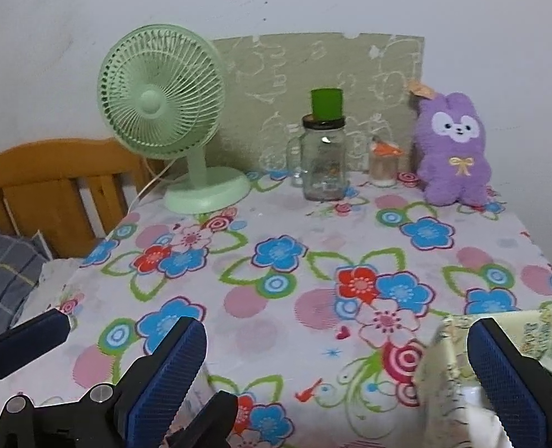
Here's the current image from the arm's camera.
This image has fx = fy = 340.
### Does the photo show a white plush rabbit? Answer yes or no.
no

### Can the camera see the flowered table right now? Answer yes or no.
yes

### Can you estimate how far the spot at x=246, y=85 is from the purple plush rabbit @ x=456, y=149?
around 41.4cm

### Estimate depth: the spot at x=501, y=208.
around 50.4cm

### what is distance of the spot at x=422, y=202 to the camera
around 54.4cm

